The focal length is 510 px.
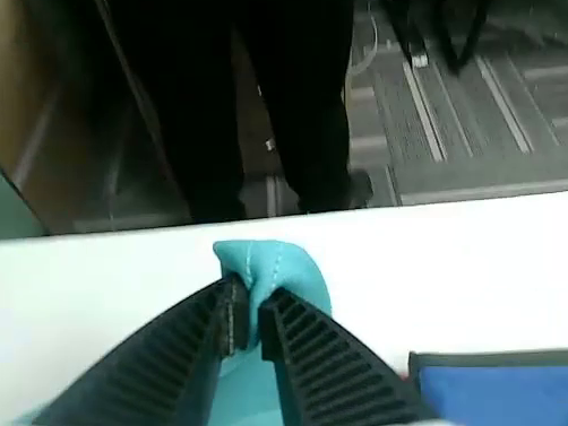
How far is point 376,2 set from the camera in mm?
1978

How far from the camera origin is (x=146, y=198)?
4.960 ft

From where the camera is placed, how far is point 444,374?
32.3 cm

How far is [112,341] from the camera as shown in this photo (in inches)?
16.09

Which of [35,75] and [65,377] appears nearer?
[65,377]

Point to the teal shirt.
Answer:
(272, 263)

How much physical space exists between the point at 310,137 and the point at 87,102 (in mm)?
1070

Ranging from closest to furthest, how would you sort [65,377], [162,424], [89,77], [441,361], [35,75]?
1. [162,424]
2. [441,361]
3. [65,377]
4. [35,75]
5. [89,77]

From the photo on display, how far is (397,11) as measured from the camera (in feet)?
6.295

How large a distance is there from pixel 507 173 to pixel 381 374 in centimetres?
141.3

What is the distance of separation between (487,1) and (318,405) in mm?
1725

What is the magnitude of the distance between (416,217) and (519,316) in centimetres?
11.5

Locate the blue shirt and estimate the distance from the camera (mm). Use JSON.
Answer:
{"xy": [527, 410], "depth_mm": 292}

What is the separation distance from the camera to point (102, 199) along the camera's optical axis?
153.5cm

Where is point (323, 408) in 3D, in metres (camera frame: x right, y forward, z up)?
(0.007, 0.088, -0.034)

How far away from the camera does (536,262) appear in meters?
0.406

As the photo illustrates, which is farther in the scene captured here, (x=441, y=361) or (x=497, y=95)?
(x=497, y=95)

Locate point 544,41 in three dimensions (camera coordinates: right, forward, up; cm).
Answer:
(86.4, 171.8, 57.0)

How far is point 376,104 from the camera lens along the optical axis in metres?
1.626
